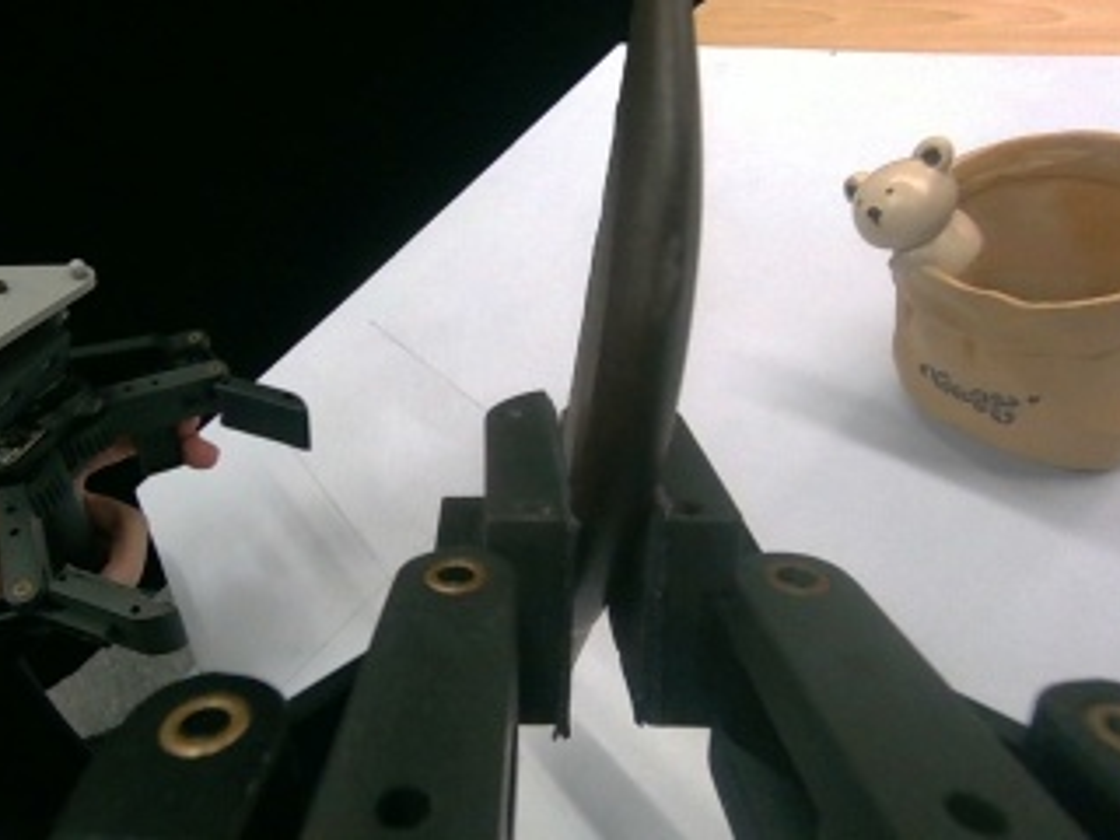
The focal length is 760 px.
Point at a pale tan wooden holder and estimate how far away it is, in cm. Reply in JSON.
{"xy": [1051, 344], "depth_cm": 19.9}
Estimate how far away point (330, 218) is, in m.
1.122
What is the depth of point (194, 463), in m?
0.323
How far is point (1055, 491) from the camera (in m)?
0.238
